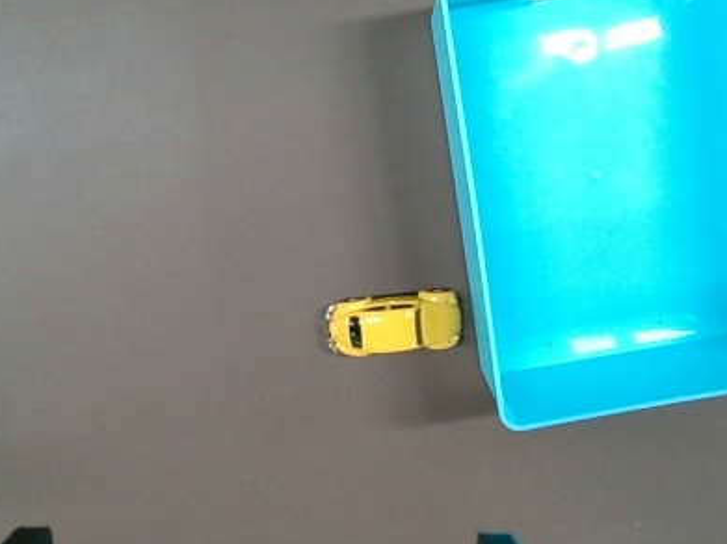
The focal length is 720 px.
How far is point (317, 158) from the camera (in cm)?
58.2
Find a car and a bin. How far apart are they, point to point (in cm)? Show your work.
Car: pixel (393, 325), depth ≈ 57.4 cm
Bin: pixel (469, 171), depth ≈ 50.0 cm
Offset across the image ≈ 12.0 cm
Depth offset = 57.4 - 50.0 = 7.4 cm
Distance = √(offset across the image² + depth offset²) = √(12.0² + 7.4²) = 14.1 cm
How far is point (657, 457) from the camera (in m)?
0.620
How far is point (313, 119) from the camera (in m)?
0.577
